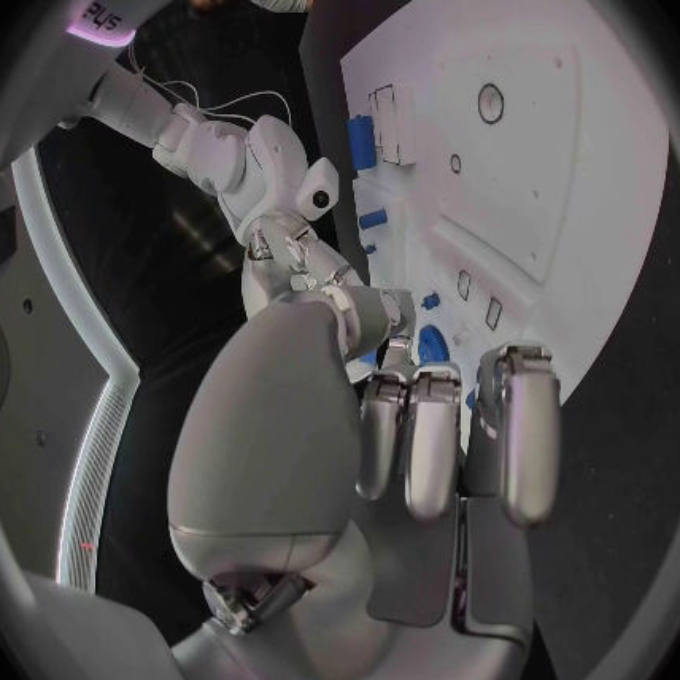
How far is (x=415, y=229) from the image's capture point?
0.229 metres

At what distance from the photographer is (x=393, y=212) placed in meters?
0.245

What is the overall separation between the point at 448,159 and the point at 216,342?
1.211 meters

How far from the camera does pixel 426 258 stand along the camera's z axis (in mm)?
227

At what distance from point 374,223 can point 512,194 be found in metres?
0.184

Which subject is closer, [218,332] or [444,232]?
[444,232]

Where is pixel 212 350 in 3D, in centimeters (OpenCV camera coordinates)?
(-69.2, 4.3, 104.3)

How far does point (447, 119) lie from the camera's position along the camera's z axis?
118 millimetres

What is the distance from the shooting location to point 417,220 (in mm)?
220

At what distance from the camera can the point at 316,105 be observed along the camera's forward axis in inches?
15.99

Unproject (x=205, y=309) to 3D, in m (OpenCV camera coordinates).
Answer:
(-0.807, -0.150, 1.141)

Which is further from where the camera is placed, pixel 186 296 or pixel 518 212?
pixel 186 296

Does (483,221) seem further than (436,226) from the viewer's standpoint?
No

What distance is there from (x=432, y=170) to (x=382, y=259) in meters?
0.161

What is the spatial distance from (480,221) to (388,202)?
0.145 meters

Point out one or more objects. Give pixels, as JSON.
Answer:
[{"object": "board", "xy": [595, 170]}]

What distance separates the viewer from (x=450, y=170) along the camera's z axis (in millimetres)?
137

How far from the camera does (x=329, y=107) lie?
0.345m
